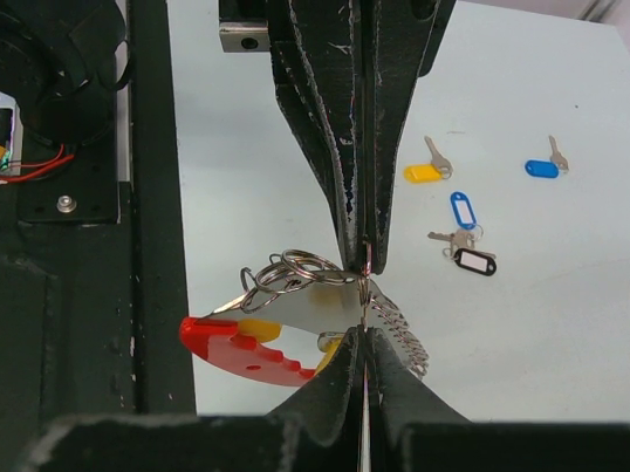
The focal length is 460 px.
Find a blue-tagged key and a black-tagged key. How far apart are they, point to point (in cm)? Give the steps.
Blue-tagged key: at (459, 199), depth ≈ 50.7 cm
Black-tagged key: at (479, 262), depth ≈ 47.8 cm
Gap across the image ≈ 7.3 cm
Depth gap = 50.7 − 47.8 = 2.9 cm
Distance = √(gap across the image² + depth gap²) = √(7.3² + 2.9²) = 7.9 cm
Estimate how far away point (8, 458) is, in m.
0.303
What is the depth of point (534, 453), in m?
0.033
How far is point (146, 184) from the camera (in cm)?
41.4
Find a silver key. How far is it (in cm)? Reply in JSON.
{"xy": [440, 163], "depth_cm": 52.0}
